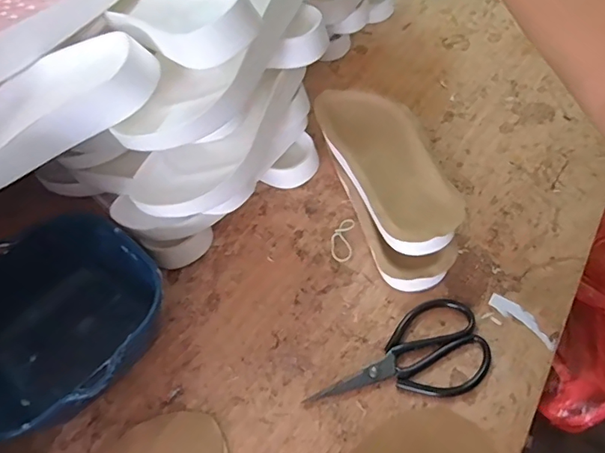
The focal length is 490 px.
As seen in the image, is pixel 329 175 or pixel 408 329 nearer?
pixel 408 329

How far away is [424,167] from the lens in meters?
0.510

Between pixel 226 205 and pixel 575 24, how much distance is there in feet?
1.143

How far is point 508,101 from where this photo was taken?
630 millimetres

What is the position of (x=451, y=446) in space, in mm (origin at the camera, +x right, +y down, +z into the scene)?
(128, 187, 413)

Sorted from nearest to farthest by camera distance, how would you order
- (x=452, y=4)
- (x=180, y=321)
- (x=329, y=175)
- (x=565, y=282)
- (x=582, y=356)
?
(x=565, y=282)
(x=180, y=321)
(x=329, y=175)
(x=452, y=4)
(x=582, y=356)

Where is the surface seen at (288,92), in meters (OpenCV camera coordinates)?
(-0.012, -0.146, 0.536)

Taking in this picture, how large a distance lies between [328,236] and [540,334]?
0.799ft

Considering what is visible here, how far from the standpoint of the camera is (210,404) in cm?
47.4

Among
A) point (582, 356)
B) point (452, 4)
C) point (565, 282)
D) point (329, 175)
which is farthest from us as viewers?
point (582, 356)

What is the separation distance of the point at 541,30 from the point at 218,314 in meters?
0.397

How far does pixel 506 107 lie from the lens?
0.623 m

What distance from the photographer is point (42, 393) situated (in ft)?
1.644

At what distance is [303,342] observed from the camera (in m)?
0.494

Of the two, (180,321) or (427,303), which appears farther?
(180,321)

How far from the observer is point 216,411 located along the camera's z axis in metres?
0.470

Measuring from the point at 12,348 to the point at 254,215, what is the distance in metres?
0.265

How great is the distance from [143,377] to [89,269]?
0.134 metres

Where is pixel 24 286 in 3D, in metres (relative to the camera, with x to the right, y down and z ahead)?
(-0.272, 0.058, 0.544)

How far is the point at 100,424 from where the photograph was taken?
48.8 centimetres

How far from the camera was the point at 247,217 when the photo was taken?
592mm

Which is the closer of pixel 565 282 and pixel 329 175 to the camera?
pixel 565 282

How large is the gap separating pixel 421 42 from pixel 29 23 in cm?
52.0
